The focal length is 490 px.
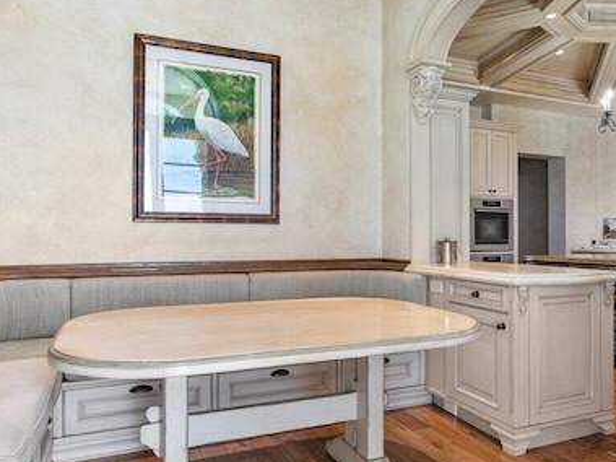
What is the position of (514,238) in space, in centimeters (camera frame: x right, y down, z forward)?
(231, 8, 529)

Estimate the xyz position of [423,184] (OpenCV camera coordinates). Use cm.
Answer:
(81, -32, 333)

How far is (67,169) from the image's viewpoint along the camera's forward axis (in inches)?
118

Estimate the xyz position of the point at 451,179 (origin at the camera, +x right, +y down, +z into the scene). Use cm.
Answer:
(104, -37, 347)

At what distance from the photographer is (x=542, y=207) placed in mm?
6803

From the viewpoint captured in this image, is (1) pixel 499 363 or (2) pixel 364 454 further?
(1) pixel 499 363

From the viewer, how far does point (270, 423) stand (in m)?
2.01

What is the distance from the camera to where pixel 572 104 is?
6158mm

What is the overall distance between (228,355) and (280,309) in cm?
78

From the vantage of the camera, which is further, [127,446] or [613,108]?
[613,108]

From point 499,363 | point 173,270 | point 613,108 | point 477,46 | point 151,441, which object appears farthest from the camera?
point 613,108

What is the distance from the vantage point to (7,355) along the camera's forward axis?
2296mm

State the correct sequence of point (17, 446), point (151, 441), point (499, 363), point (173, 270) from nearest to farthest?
point (17, 446), point (151, 441), point (499, 363), point (173, 270)

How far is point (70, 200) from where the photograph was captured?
301cm

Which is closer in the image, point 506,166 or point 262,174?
point 262,174

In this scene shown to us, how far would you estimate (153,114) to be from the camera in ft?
10.3

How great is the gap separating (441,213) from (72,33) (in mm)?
2617

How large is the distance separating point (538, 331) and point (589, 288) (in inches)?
16.8

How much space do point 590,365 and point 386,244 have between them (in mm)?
1571

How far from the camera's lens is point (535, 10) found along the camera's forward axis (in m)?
4.28

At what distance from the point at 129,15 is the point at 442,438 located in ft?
10.3

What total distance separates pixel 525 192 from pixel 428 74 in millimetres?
4382

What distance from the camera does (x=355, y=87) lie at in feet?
12.0
